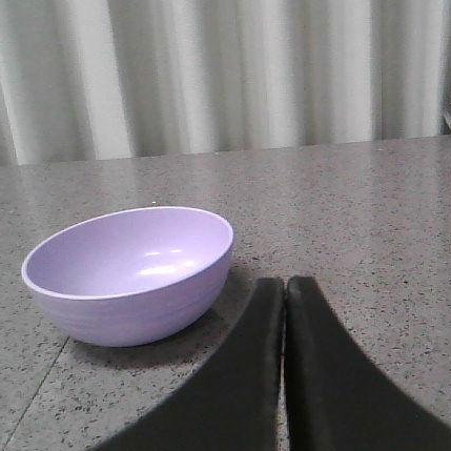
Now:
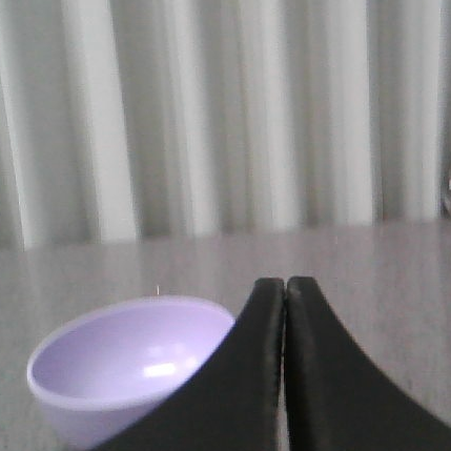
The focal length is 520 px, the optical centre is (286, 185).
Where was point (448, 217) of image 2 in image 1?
[449, 132]
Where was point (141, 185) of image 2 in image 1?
[135, 101]
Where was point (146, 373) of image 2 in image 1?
[144, 272]
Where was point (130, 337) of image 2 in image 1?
[127, 239]
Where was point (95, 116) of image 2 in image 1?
[84, 26]
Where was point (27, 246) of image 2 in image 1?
[22, 166]
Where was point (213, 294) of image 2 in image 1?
[211, 206]
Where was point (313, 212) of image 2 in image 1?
[312, 131]
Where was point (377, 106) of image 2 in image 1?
[380, 19]
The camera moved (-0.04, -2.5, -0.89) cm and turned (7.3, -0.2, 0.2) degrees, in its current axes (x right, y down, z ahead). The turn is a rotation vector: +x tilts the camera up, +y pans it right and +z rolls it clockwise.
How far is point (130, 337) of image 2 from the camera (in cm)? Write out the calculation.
Match in image 1: (127, 239)
Lens distortion: small
Corrected for the turn = (127, 239) rotated by (-7.3, 0.2, -0.2) degrees = (126, 308)
Parallax in y = 308 - 337 = -29 px
Pixels from centre = 308 - 185 = 123 px
Depth = (focal length * move down - pixels from centre * move ahead) / parallax = (520 * (-2.5) - 123 * (-0.89)) / (-29) = (-1300 - (-109.47)) / (-29) = -1190.53 / (-29) = 41.1 cm
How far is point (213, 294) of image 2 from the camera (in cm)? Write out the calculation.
Match in image 1: (211, 206)
Lens distortion: small
Corrected for the turn = (211, 206) rotated by (-7.3, 0.2, -0.2) degrees = (212, 273)
Parallax in y = 273 - 294 = -21 px
Pixels from centre = 273 - 185 = 88 px
Depth = (focal length * move down - pixels from centre * move ahead) / parallax = (520 * (-2.5) - 88 * (-0.89)) / (-21) = (-1300 - (-78.32)) / (-21) = -1221.68 / (-21) = 58.2 cm
